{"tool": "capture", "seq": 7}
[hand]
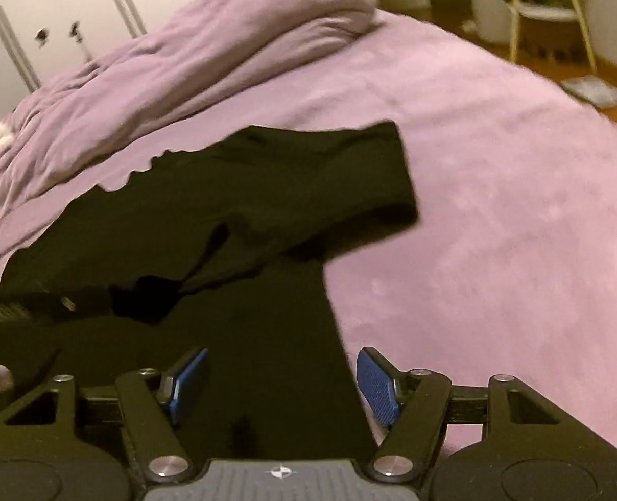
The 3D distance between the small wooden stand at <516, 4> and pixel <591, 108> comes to 66.7 in.
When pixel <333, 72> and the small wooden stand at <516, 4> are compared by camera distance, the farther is the small wooden stand at <516, 4>.
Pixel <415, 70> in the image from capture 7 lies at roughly 18.4 in from the camera.
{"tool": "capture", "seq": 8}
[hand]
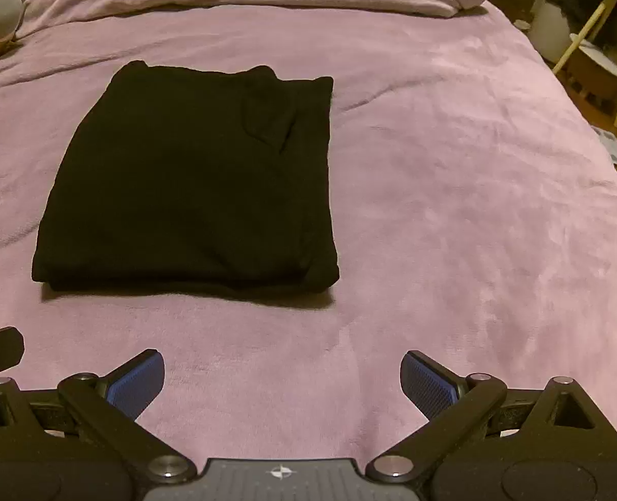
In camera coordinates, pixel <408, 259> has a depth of 11.4 in.
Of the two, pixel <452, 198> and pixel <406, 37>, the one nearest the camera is pixel <452, 198>.
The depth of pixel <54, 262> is 9.1 in.
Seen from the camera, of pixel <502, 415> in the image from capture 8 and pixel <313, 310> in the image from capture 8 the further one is pixel <313, 310> in the image from capture 8.
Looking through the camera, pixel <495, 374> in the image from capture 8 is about 9.4 in away.
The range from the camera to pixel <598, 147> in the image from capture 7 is 10.0 in.
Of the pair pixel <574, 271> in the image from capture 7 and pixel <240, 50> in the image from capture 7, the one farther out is pixel <240, 50> in the image from capture 7.
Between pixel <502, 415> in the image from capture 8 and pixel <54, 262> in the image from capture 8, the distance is 11.0 in.
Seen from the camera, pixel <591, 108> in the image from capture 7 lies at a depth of 12.1 in.
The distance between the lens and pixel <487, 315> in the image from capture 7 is 7.2 in.
